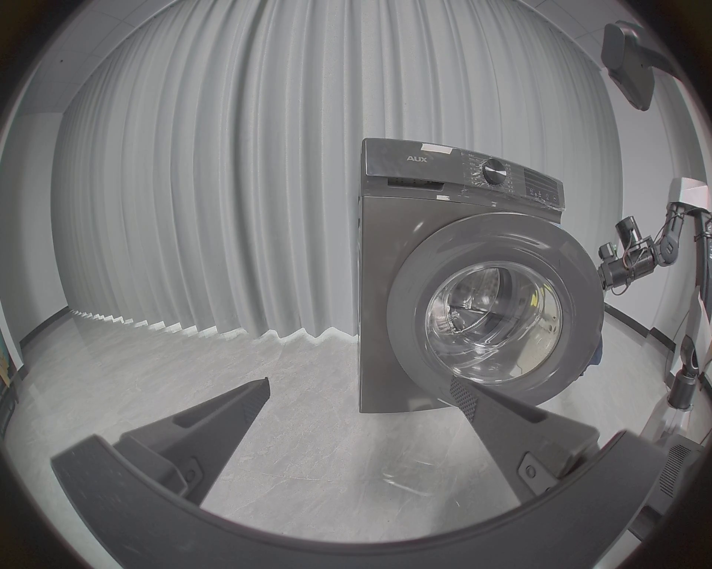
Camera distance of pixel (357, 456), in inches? 18.9
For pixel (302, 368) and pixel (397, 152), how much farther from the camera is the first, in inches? 20.4
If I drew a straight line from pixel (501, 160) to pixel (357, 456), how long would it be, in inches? 36.0
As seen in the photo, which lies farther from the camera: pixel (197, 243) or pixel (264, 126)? pixel (197, 243)
